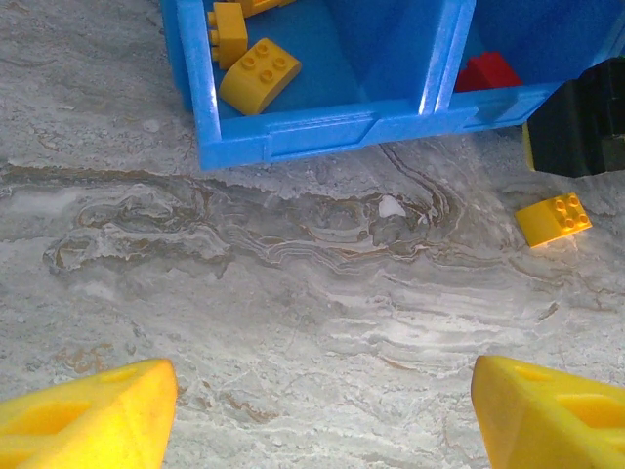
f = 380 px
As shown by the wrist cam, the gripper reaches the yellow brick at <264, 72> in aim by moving up.
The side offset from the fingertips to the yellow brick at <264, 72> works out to 4.1cm left.
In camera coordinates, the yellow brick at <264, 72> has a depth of 27.0cm.
